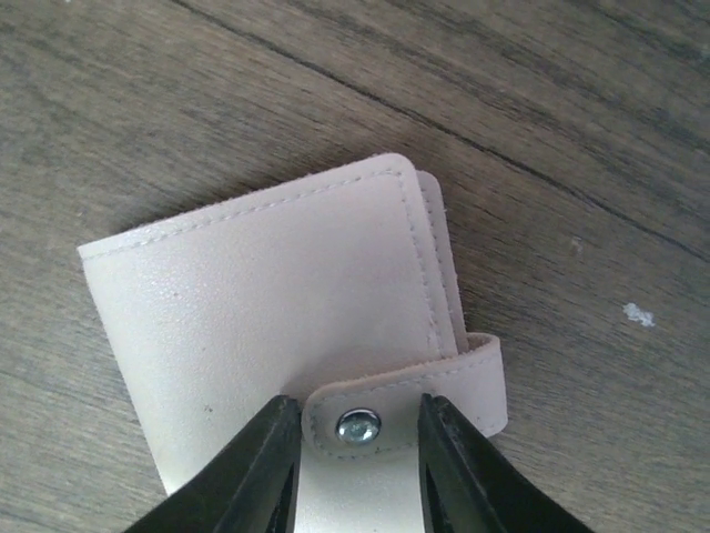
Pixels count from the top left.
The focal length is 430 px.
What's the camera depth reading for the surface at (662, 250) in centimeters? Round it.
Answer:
Roughly 11 centimetres from the viewpoint.
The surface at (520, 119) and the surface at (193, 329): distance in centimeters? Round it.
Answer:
My estimate is 9 centimetres.
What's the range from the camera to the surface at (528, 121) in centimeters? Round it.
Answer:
About 10 centimetres.
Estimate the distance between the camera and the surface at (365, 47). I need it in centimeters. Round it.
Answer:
About 10 centimetres.
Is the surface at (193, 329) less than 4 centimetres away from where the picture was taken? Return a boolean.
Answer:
False
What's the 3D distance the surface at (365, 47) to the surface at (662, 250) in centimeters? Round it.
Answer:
approx 9 centimetres
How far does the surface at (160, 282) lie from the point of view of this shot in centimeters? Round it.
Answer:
It's 9 centimetres away.
